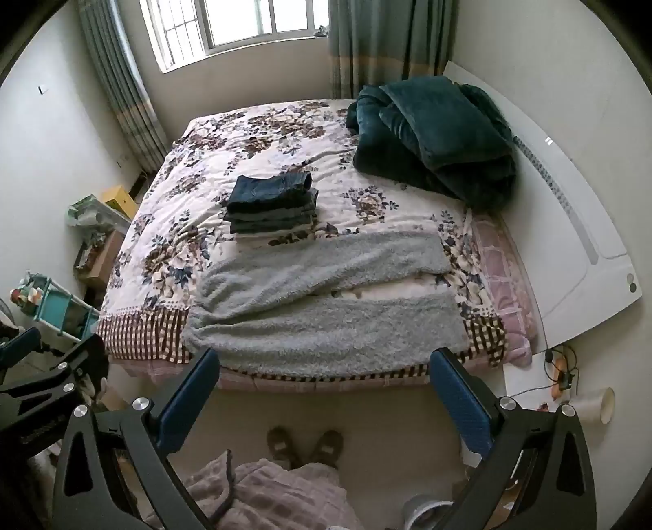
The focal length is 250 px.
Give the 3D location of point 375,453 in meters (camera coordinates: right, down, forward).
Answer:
(0.243, 0.891, 1.005)

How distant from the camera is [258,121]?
1486 millimetres

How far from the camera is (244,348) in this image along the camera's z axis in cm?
73.7

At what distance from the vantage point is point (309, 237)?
3.227ft

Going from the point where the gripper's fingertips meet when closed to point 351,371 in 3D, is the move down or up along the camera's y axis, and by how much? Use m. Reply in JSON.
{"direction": "down", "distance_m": 0.259}

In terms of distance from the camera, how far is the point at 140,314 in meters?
0.84

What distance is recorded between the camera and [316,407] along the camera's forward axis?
113.9cm

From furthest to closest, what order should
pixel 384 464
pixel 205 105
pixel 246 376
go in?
pixel 205 105
pixel 384 464
pixel 246 376

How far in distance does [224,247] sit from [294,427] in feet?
3.04

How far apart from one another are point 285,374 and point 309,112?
5.434 ft

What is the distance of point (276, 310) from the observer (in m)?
0.83

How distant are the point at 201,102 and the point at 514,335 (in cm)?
277.5

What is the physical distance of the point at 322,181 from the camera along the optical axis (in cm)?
114.9

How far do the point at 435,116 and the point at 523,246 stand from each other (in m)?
0.75

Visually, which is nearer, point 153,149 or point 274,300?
point 274,300

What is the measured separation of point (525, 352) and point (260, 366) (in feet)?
3.30

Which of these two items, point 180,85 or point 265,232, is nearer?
point 265,232

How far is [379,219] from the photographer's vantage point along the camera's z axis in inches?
40.32

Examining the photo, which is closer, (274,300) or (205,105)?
(274,300)

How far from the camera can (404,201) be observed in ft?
3.52

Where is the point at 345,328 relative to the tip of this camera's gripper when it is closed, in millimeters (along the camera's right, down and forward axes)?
(61, 135, 666)

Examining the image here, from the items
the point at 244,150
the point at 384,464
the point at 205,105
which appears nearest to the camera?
the point at 384,464

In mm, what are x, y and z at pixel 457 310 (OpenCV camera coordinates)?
(481, 125, 822)

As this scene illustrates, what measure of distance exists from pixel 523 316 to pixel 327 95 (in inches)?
84.22

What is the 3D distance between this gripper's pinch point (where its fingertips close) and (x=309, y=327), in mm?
684

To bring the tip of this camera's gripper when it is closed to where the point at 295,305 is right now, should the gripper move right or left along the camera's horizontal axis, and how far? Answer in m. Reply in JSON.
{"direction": "left", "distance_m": 0.105}

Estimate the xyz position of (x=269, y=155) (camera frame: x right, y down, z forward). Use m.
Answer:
(-0.319, -0.676, 1.274)
